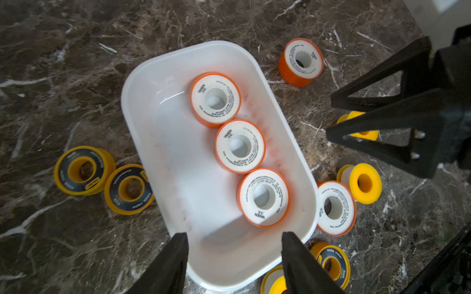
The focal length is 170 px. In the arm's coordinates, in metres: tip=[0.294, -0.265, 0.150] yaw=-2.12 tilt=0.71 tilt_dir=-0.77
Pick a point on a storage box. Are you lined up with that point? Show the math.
Storage box: at (176, 142)
Spot straight below the gripper: (215, 208)
Gap right in the image ~ -0.057 m
Gap up in the image ~ 0.084 m
Image right, in the arm's axes = (cos(yaw), sin(yaw)) = (cos(-2.12), sin(-2.12)) = (-0.522, -0.853)
Image up, in the arm's axes = (-sin(yaw), cos(yaw)) = (0.853, -0.522)
Move = gap right * image right + gap up * image up = -0.057 * (-0.522, -0.853) + 0.084 * (0.853, -0.522) = (0.101, 0.005) m
New position = tip + move = (0.294, -0.265) + (0.101, 0.005) = (0.395, -0.260) m
Distance to move = sqrt(0.101**2 + 0.005**2) = 0.101 m
Lined up (within 0.02 m)? 0.101 >= 0.02, so no
